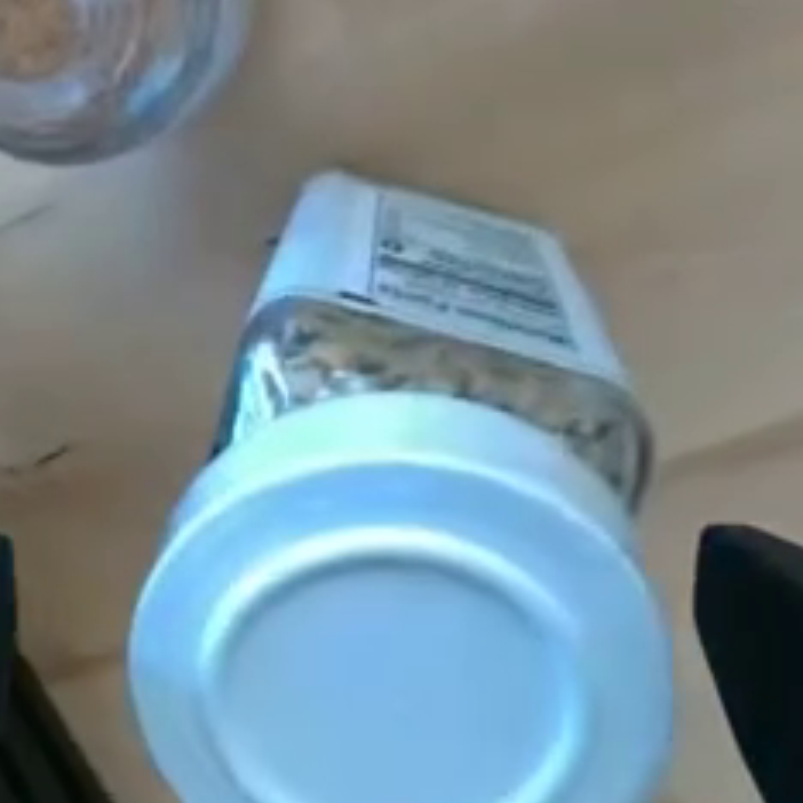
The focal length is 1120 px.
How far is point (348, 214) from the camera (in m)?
0.148
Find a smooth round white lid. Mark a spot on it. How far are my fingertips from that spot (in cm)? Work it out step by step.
Where the fingertips would meet: pixel (344, 574), depth ≈ 11.0 cm
Smooth round white lid: pixel (403, 653), depth ≈ 8.3 cm
Ahead = object depth - fingertip depth = 8.3 - 11.0 = -2.7 cm
Right of the fingertips ≈ 0.2 cm
Down from the fingertips ≈ 0.2 cm
Distance = √(ahead² + right² + down²) = √((-2.7)² + 0.2² + 0.2²) = 2.7 cm
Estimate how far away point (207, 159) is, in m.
0.188
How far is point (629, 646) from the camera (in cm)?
8.2
